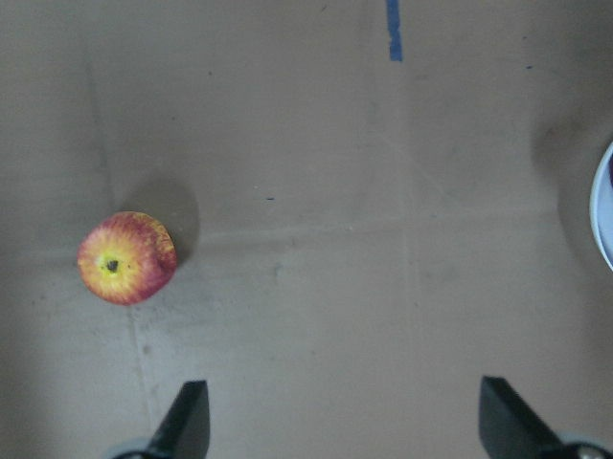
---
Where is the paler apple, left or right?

left

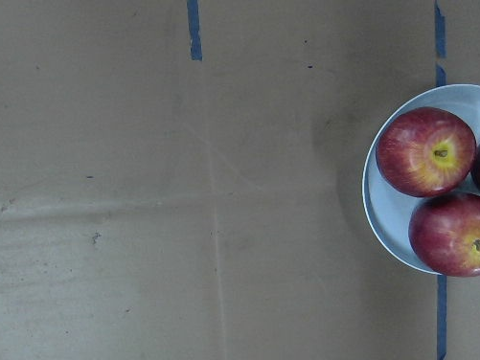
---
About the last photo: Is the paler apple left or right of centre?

right

